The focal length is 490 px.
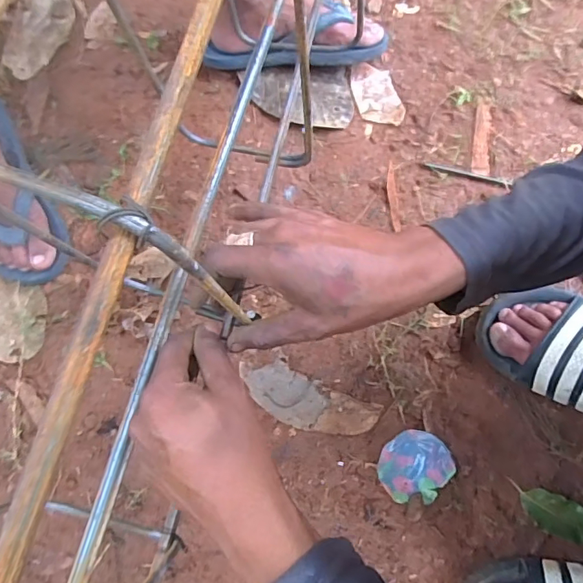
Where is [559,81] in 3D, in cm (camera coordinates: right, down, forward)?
(36.0, -28.3, 65.9)

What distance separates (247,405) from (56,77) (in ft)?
1.92

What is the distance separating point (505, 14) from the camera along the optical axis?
0.69 m

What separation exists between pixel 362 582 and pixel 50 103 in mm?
663

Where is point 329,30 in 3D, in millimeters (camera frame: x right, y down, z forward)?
(48, -325, 610)

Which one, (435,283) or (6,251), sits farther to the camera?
(6,251)

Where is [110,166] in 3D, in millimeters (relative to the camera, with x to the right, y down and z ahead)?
(-230, -159, 623)

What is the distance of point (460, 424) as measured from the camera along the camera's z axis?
540 millimetres

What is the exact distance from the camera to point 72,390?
0.447 feet

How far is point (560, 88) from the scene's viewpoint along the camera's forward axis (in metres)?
0.66

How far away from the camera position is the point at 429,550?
19.47 inches

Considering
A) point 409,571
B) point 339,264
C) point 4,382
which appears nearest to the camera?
point 339,264

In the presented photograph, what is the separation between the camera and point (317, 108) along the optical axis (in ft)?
2.08

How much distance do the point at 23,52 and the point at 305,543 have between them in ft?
2.31

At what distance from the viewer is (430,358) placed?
55.9 centimetres

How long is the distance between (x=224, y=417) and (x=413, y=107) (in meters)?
0.53

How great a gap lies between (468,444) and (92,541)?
387 mm

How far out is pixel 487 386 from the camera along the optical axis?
0.55 meters

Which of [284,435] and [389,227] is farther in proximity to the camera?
[389,227]

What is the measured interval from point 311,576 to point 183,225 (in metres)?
0.45

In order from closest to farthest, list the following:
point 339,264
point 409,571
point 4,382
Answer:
point 339,264, point 409,571, point 4,382

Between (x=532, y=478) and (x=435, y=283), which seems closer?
(x=435, y=283)

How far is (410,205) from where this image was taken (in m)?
0.61
